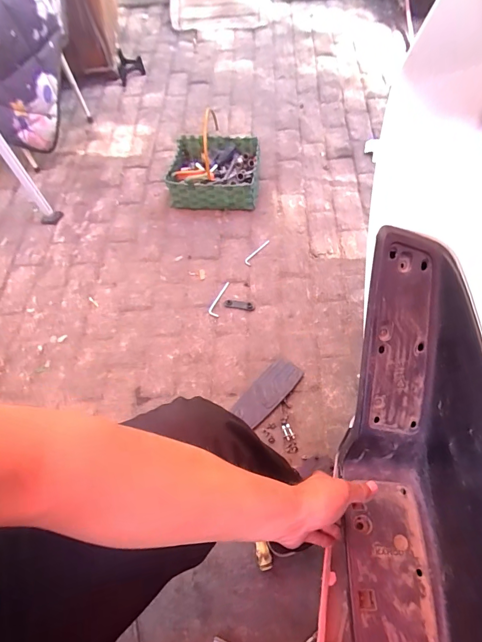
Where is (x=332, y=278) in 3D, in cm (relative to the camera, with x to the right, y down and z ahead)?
(31.2, -13.0, 116.8)

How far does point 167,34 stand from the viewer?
228.7 cm

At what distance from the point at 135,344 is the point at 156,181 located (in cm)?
79.0

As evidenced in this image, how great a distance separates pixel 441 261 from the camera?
1.296 feet

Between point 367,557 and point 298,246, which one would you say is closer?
point 367,557

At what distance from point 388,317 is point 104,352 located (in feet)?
2.941

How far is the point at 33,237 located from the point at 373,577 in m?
1.552

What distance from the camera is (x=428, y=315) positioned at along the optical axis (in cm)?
41.6

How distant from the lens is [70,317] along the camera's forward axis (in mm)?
1206

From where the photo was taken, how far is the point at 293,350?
40.31 inches

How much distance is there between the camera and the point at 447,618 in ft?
1.109

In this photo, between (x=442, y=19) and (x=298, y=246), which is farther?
(x=298, y=246)

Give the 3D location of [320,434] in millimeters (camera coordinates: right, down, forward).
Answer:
(213, 304, 865)

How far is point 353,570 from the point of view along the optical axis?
1.273ft

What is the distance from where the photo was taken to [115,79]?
2.044m

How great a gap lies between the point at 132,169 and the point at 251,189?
0.573 m

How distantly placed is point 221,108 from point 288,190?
65.9cm

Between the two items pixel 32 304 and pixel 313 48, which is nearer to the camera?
pixel 32 304

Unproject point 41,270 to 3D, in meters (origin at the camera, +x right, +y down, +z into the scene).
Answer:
(-0.679, -0.156, 1.348)

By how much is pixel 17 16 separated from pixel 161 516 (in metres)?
1.695

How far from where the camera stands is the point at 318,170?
59.87 inches

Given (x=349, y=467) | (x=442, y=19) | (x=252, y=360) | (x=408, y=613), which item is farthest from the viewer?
(x=252, y=360)

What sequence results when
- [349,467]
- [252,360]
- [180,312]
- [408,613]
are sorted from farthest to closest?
1. [180,312]
2. [252,360]
3. [349,467]
4. [408,613]
